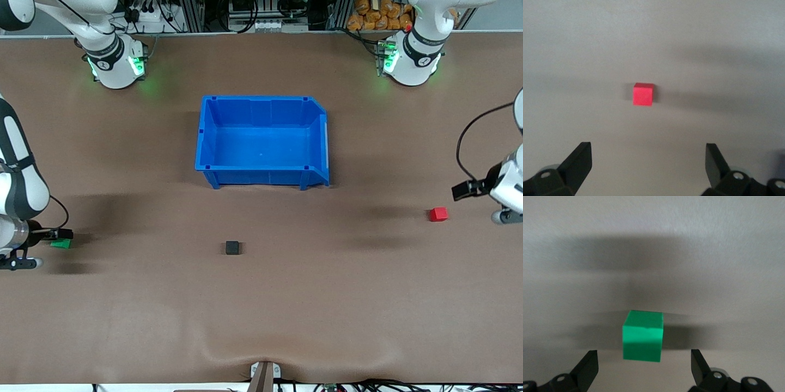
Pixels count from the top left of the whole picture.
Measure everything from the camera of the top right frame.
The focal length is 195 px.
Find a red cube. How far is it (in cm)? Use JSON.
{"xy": [642, 94], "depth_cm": 34.4}
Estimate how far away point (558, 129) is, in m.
0.388
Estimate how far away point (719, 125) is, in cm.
37.2
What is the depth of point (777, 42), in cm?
33.3
